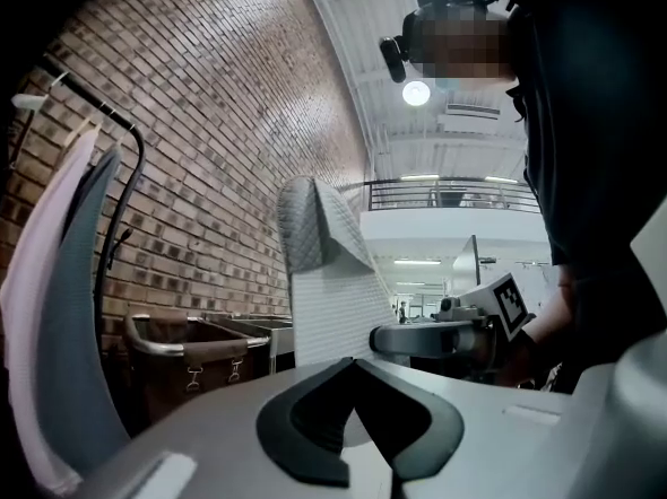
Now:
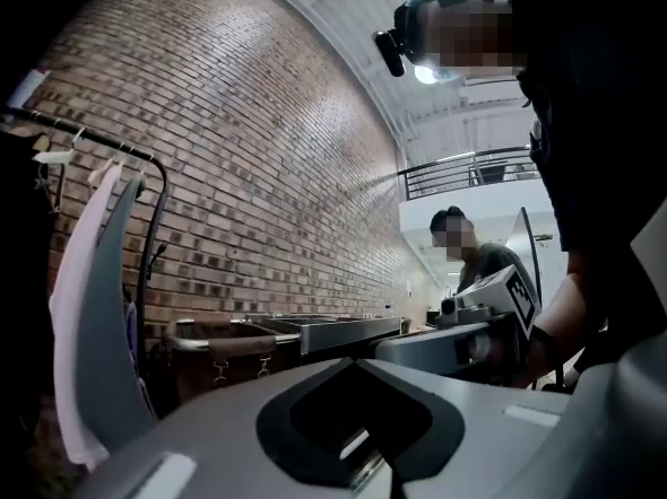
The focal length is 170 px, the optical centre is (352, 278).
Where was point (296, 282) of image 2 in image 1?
[256, 281]
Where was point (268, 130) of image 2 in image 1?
[251, 119]
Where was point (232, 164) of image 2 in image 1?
[208, 147]
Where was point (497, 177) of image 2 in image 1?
[455, 203]
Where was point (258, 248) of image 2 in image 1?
[221, 242]
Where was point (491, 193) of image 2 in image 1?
[447, 216]
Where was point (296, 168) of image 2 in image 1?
[271, 163]
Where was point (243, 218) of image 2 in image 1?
[210, 208]
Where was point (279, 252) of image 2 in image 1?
[242, 248]
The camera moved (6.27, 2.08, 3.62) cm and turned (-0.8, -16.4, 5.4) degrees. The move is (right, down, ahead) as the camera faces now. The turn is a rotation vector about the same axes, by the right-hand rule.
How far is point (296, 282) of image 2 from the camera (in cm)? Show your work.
Same point in image 1: (256, 281)
Lens distortion: too large to triangulate
Depth by eye ~ 102.3 cm
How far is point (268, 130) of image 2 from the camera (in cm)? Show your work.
Same point in image 1: (251, 119)
Lens distortion: too large to triangulate
Depth by eye ~ 83.2 cm
